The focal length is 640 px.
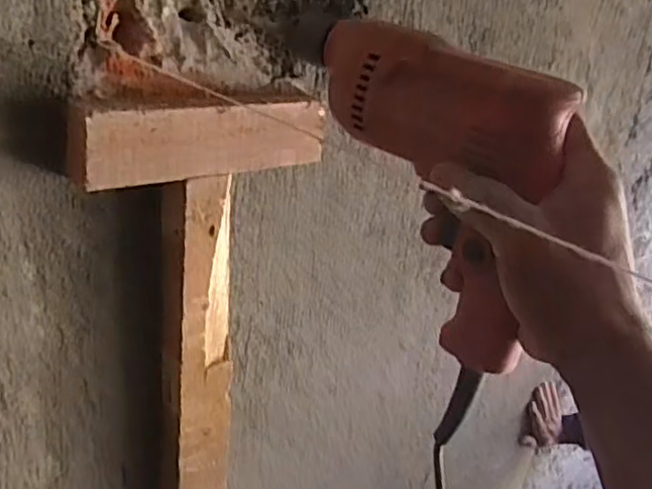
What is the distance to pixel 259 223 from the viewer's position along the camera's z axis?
2.063ft

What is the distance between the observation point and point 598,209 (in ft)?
1.037

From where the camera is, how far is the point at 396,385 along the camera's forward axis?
0.914 meters

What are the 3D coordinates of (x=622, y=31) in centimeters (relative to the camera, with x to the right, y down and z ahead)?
(45.5, -32.6, 98.9)

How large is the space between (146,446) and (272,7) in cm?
43.4

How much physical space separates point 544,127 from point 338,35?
0.145 m

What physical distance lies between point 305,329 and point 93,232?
0.965ft

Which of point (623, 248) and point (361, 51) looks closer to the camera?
point (623, 248)

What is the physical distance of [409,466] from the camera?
1.025 metres

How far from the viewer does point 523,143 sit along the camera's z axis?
12.87 inches

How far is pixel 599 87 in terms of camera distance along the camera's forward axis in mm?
1001

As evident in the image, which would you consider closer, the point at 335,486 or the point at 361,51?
the point at 361,51

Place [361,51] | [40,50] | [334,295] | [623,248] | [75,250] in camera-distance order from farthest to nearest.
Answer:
[334,295] → [75,250] → [40,50] → [361,51] → [623,248]

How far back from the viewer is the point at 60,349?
0.530 meters

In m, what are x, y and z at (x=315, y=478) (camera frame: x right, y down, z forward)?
(-0.014, 0.313, 0.863)

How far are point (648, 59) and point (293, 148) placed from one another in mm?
807

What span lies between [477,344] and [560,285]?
0.231 feet

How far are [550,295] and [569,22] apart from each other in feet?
2.227

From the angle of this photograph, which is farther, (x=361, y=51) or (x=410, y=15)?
(x=410, y=15)

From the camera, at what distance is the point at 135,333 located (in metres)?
0.575

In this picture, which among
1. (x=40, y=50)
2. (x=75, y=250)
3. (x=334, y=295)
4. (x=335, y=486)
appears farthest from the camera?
(x=335, y=486)

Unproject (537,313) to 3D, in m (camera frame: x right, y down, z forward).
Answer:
(0.108, 0.035, 0.330)

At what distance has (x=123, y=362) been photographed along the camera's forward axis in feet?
1.894
